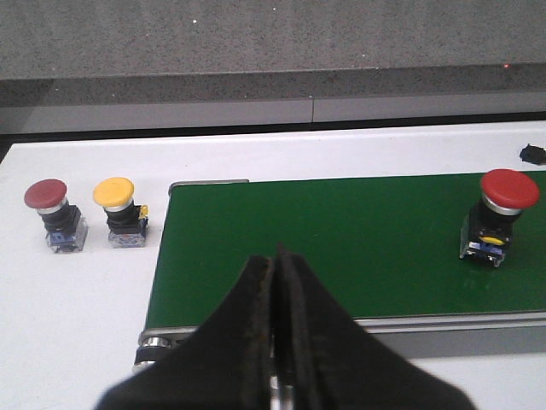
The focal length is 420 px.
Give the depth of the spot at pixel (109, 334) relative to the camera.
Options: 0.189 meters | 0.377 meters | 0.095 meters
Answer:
0.377 meters
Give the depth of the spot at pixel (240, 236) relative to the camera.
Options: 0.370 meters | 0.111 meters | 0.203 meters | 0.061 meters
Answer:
0.370 meters
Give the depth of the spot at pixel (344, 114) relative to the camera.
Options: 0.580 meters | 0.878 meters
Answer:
0.580 meters
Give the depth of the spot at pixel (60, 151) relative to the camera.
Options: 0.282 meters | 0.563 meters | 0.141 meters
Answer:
0.563 meters
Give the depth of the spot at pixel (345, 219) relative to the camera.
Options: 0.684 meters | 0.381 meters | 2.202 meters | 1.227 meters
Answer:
0.381 meters
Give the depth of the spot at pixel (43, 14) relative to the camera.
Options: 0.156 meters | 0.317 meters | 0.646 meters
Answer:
0.646 meters
